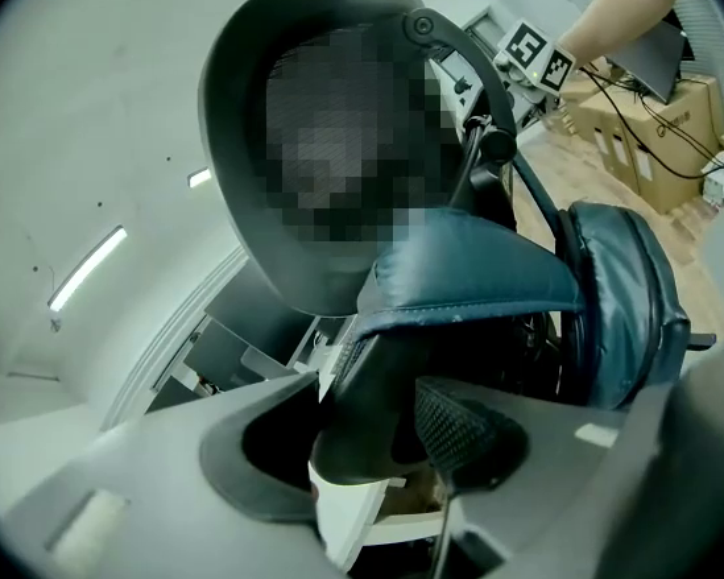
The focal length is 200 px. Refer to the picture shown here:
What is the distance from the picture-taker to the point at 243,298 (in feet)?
1.85

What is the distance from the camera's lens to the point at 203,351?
0.73 m

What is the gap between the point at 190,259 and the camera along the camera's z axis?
2.67 meters

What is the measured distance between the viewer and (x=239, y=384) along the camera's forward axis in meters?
0.77

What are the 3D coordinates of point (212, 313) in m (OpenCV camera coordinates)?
(-0.429, 0.071, 0.495)

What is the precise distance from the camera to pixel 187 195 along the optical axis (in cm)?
230.2

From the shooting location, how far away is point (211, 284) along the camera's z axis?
2792 mm

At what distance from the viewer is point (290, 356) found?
568mm

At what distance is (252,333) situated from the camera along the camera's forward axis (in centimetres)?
53.6

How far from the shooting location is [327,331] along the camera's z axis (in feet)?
2.43

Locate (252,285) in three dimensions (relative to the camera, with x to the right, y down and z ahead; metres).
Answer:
(-0.354, -0.011, 0.598)

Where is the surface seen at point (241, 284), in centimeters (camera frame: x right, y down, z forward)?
(-38.2, -1.5, 57.9)
